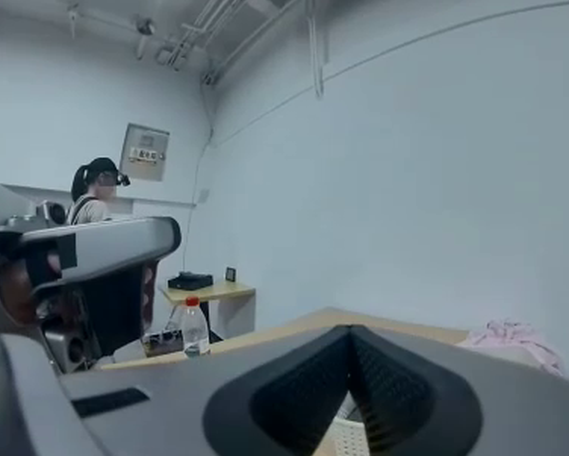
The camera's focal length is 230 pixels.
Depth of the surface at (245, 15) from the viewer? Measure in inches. It's roughly 70.0 in from the lens.
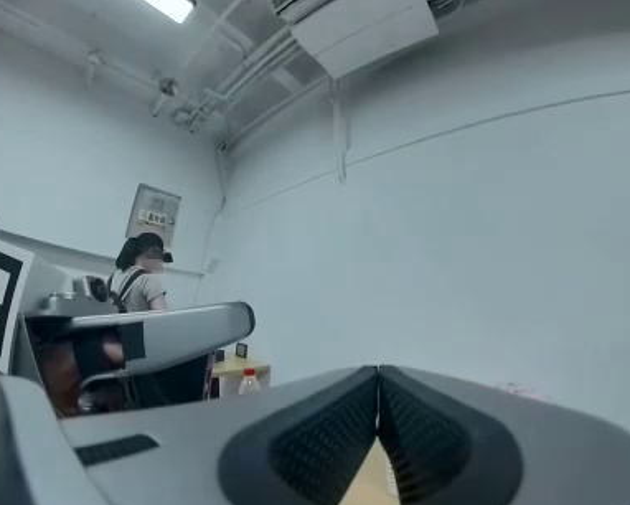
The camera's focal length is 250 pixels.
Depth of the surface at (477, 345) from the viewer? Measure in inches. It's roughly 37.1 in from the lens.
